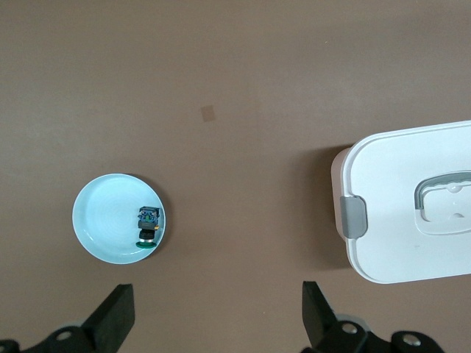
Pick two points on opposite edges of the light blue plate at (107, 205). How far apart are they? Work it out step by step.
Actual size ≈ 18.3 cm
Edges: (118, 173), (118, 263)
Size in pixels = 263 − 173 = 90 px
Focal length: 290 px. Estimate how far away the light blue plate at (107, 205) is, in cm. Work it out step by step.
Distance from the camera = focal length × actual size ÷ size in pixels = 290 × 18.3 ÷ 90 = 59.0 cm
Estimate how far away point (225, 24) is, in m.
0.538
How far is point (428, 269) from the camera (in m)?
0.436
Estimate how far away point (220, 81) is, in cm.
55.0
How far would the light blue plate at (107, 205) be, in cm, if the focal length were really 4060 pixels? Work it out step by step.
Distance from the camera = focal length × actual size ÷ size in pixels = 4060 × 18.3 ÷ 90 = 825.5 cm
